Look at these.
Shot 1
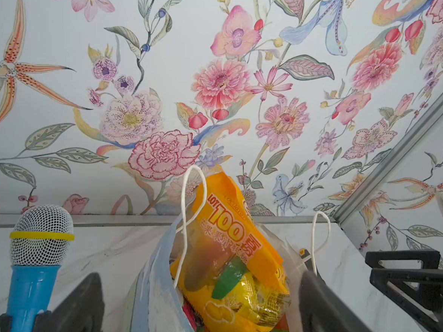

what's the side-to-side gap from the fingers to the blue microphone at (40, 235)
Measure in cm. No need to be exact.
14 to the left
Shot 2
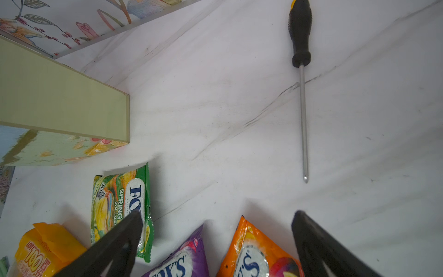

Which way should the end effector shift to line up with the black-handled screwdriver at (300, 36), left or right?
right
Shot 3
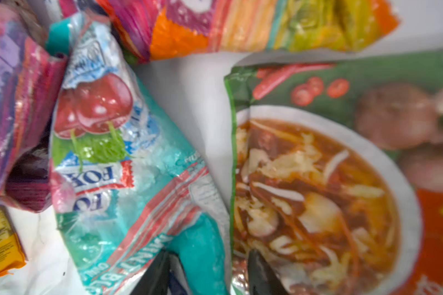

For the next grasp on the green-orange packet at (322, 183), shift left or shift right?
right
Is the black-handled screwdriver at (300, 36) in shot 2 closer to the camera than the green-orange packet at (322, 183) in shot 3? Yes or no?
no
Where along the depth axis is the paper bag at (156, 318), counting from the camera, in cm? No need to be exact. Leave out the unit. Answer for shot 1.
23
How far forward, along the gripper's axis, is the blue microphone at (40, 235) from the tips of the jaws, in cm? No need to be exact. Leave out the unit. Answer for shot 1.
10
